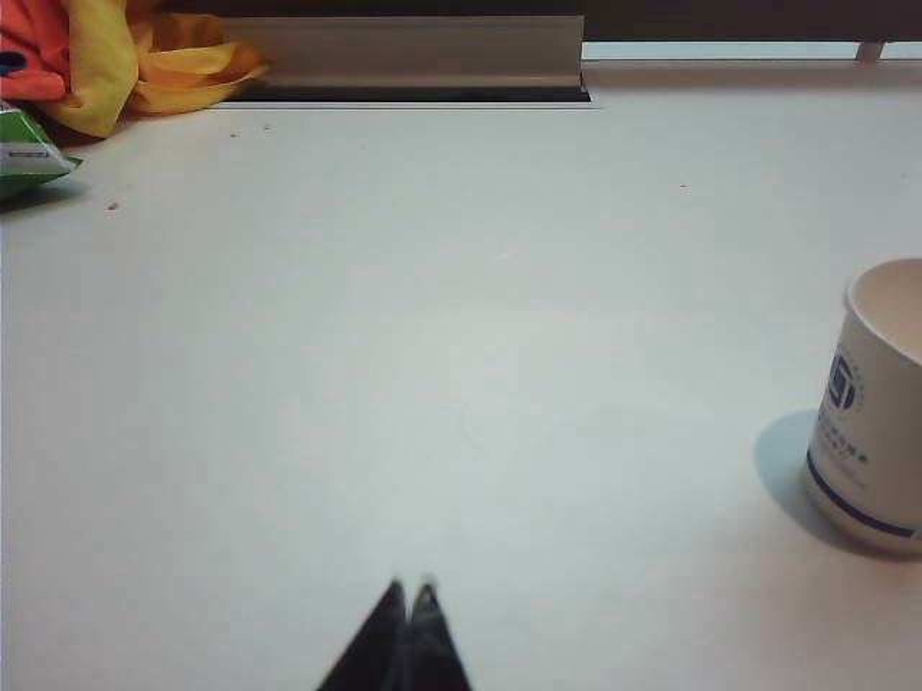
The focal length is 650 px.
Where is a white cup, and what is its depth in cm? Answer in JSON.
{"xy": [875, 411], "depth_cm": 20.6}
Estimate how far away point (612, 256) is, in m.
0.398
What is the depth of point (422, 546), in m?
0.238
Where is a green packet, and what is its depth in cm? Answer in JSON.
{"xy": [26, 157], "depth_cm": 45.1}
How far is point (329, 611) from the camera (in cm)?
21.9
